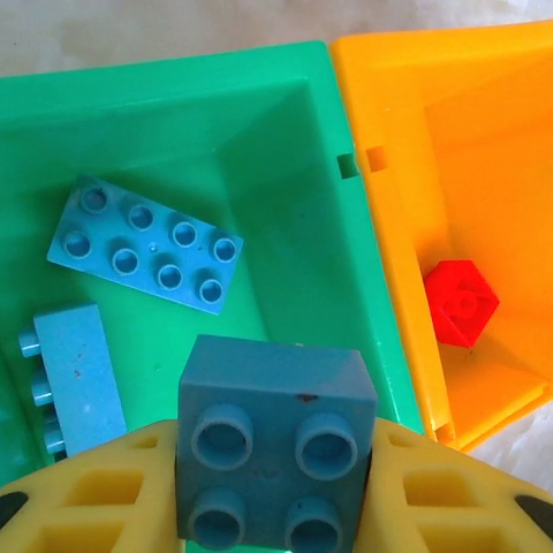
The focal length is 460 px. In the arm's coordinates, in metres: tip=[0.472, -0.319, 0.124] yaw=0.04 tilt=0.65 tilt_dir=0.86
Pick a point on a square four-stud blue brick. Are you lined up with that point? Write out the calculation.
Square four-stud blue brick: pixel (275, 444)
Spot straight below the gripper: (269, 445)
Offset right in the image ≈ -0.009 m
Offset up in the image ≈ 0.008 m
Image right, in the arm's axes = (cos(yaw), sin(yaw)) = (cos(0.04), sin(0.04)) = (0.999, 0.040)
Image up, in the arm's axes = (-sin(yaw), cos(yaw)) = (-0.040, 0.999)
Move = offset right · image right + offset up · image up = -0.009 · (0.999, 0.040) + 0.008 · (-0.040, 0.999) = (-0.009, 0.008) m
New position = tip + move = (0.472, -0.319) + (-0.009, 0.008) = (0.463, -0.311) m
Distance to move = √((-0.009)² + 0.008²) = 0.012 m
Lined up (within 0.02 m)? 0.012 < 0.02, so yes
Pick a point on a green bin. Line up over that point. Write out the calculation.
Green bin: pixel (135, 127)
Spot straight below the gripper: (269, 445)
Offset right in the image ≈ -0.019 m
Offset up in the image ≈ 0.076 m
Image right, in the arm's axes = (cos(yaw), sin(yaw)) = (cos(0.04), sin(0.04)) = (0.999, 0.040)
Image up, in the arm's axes = (-sin(yaw), cos(yaw)) = (-0.040, 0.999)
Move = offset right · image right + offset up · image up = -0.019 · (0.999, 0.040) + 0.076 · (-0.040, 0.999) = (-0.022, 0.075) m
New position = tip + move = (0.472, -0.319) + (-0.022, 0.075) = (0.450, -0.244) m
Distance to move = √((-0.022)² + 0.075²) = 0.078 m
Lined up before the move (within 0.02 m)? 0.078 ≥ 0.02, so no
